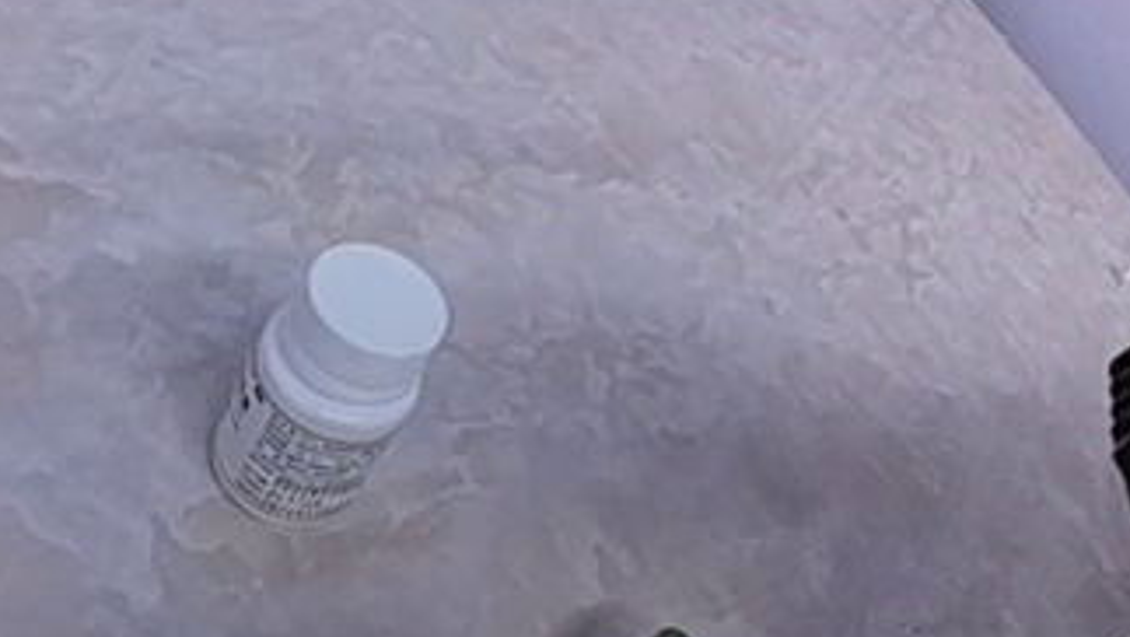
depth from camera for the small white bottle
Use a full sentence.

The distance from the camera to the small white bottle is 22.9 centimetres.

What's the grasp width for the small white bottle? Use a full sentence.

The real width of the small white bottle is roughly 3.2 centimetres.

